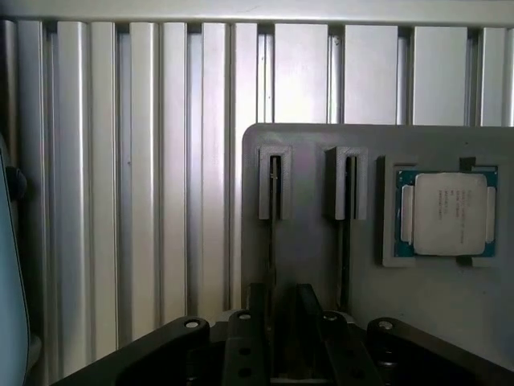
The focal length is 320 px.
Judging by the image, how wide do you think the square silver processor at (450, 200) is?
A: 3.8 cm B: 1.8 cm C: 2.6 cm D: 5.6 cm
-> A
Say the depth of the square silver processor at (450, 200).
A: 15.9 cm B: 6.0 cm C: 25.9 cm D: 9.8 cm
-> A
